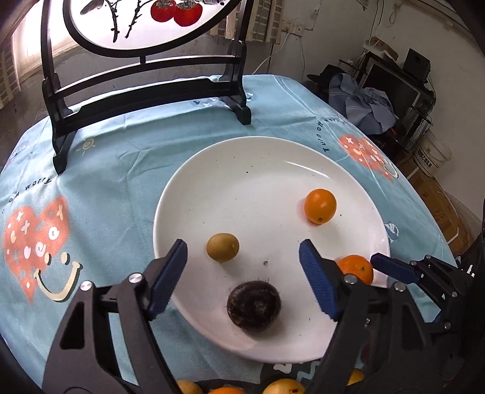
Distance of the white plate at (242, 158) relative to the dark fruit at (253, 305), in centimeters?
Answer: 17.2 centimeters
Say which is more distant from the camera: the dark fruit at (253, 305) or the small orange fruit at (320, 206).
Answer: The small orange fruit
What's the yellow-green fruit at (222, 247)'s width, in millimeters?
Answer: 28 millimeters
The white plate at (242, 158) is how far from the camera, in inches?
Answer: 9.3 inches
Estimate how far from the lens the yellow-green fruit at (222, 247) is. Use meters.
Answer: 0.144 meters
